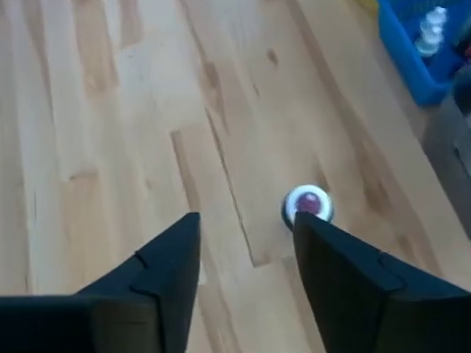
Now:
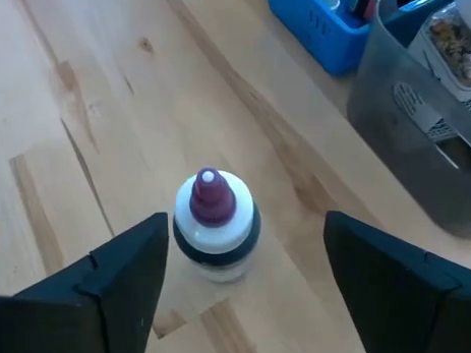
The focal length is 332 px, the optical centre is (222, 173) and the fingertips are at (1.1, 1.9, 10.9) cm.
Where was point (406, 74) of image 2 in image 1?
[460, 136]
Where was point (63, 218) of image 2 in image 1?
[203, 179]
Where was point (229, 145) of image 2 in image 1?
[322, 148]
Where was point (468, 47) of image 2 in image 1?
out of view
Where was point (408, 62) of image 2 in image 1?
[463, 128]
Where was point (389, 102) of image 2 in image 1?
[449, 145]
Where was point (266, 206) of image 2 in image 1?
[339, 196]
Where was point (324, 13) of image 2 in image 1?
[417, 64]
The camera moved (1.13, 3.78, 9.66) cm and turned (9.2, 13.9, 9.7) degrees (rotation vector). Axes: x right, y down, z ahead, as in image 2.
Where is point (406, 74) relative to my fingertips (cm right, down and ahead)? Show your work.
In image 1: (460, 136)
Lens distortion: small
With the camera's turn undone = (460, 136) rotated by (-9.2, -13.9, -9.7) degrees = (349, 163)
Disparity in y = 163 - 74 = 89 px
Pixels from centre = 163 - 173 = -10 px
Depth = (focal length * move down - pixels from centre * move ahead) / disparity = (332 * 3.78 - (-10) * 9.66) / 89 = (1254.96 - (-96.6)) / 89 = 1351.56 / 89 = 15.2 cm
Right of the camera = (x - centre x) * depth / focal length = (406 - 222) * 15.2 / 332 = 8.4 cm
Down from the camera = (y - centre y) * depth / focal length = (74 - 173) * 15.2 / 332 = -4.5 cm
Offset = (right, down, depth) - fingertips = (8.4, -4.5, 15.2) - (1.1, 1.9, 10.9) = (7.3, -6.4, 4.3) cm
Would the fingertips close on that exact spot? no
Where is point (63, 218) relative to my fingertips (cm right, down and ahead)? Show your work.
In image 1: (203, 179)
Lens distortion: small
With the camera's turn undone = (203, 179) rotated by (-9.2, -13.9, -9.7) degrees = (125, 245)
Disparity in x = 125 - 63 = 62 px
Pixels from centre = 125 - 222 = -97 px
Depth = (focal length * move right - pixels from centre * move ahead) / disparity = (332 * 1.13 - (-97) * 9.66) / 62 = (375.16 - (-937.02)) / 62 = 1312.18 / 62 = 21.2 cm
Right of the camera = (x - centre x) * depth / focal length = (63 - 222) * 21.2 / 332 = -10.2 cm
Down from the camera = (y - centre y) * depth / focal length = (218 - 173) * 21.2 / 332 = 2.9 cm
Offset = (right, down, depth) - fingertips = (-10.2, 2.9, 21.2) - (1.1, 1.9, 10.9) = (-11.3, 1.0, 10.3) cm
Would the fingertips close on that exact spot? no
